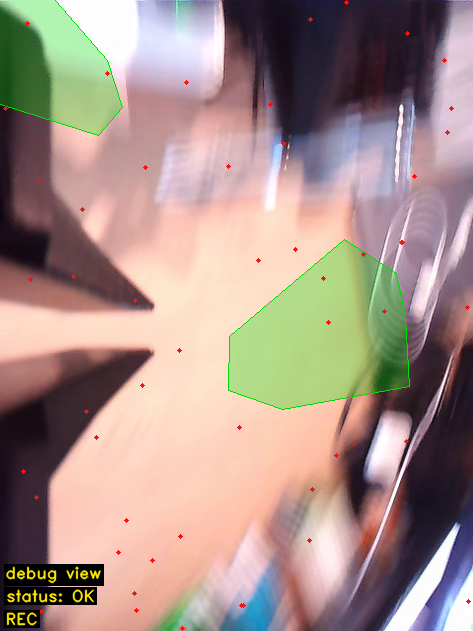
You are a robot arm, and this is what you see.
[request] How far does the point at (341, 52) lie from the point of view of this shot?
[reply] 16.0 cm
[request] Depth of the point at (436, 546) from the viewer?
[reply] 53.0 cm
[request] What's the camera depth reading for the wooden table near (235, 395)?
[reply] 50.9 cm
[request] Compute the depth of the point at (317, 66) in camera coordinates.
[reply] 16.3 cm
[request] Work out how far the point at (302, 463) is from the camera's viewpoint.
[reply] 58.9 cm
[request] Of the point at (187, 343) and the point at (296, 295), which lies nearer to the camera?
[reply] The point at (187, 343)
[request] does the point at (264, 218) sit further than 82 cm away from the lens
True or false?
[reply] False
